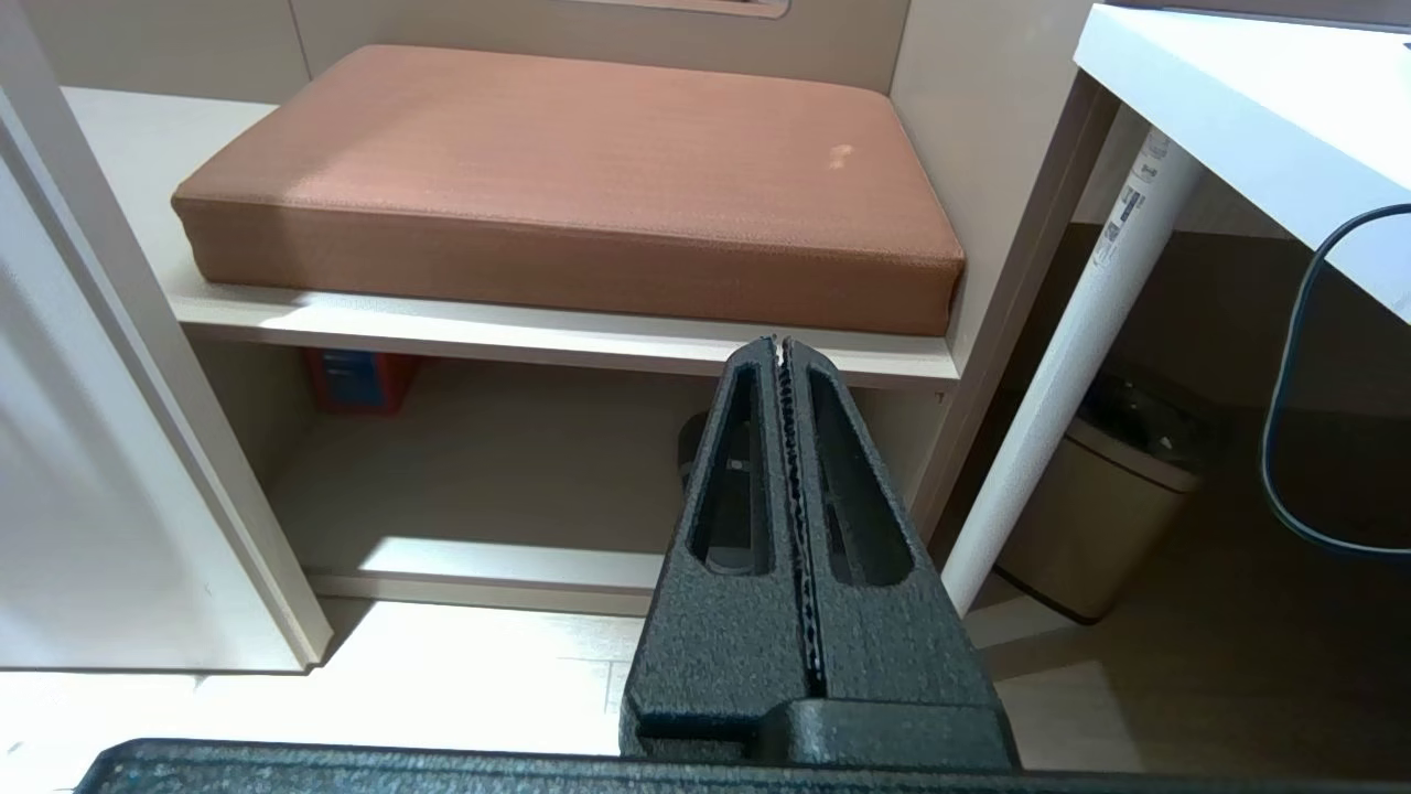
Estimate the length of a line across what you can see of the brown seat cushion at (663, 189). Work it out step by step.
Real size ≈ 66.0 cm
Edges: (213, 156), (943, 211)
Apparent size = sqrt((943 - 213)^2 + (211 - 156)^2) = 732 px
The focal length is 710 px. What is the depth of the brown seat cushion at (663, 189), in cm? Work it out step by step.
Distance = focal length * real size / apparent size = 710 * 66.0 / 732 = 64.0 cm
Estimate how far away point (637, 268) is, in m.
0.617
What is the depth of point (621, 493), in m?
0.947
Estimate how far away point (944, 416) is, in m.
0.652
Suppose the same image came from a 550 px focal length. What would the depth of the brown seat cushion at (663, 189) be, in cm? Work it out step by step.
Distance = focal length * real size / apparent size = 550 * 66.0 / 732 = 49.6 cm
